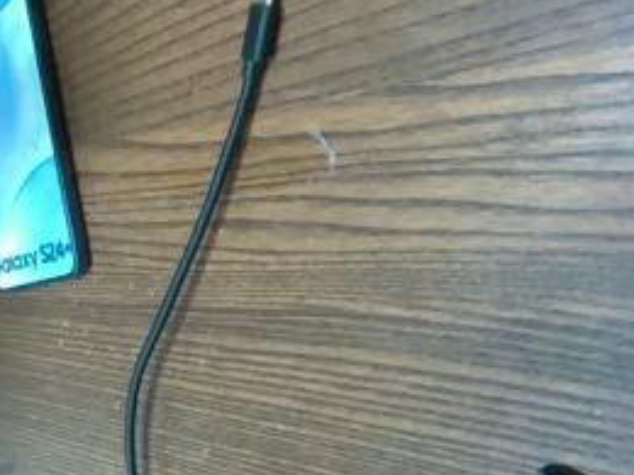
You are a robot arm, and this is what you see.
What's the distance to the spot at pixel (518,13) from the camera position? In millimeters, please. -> 237 mm
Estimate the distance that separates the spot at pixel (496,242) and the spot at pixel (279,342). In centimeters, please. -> 8.9 cm
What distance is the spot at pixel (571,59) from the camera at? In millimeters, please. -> 231 mm
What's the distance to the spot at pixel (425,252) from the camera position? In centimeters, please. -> 26.0 cm
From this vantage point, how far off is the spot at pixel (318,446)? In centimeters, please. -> 29.0 cm
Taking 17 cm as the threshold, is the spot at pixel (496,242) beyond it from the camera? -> yes
